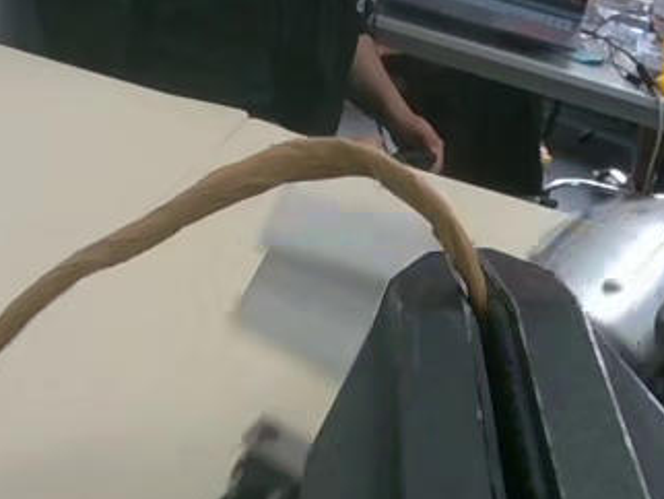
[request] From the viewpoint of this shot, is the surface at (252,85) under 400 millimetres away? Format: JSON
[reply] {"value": false}
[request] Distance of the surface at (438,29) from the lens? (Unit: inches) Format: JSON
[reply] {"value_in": 44.8}
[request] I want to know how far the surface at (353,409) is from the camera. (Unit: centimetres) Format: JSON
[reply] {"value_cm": 7.1}
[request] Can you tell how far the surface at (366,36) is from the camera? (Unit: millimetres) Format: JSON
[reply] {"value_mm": 1094}
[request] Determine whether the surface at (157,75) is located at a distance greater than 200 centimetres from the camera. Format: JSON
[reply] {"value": false}
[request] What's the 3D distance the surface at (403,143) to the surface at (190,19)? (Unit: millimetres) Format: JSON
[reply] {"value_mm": 390}
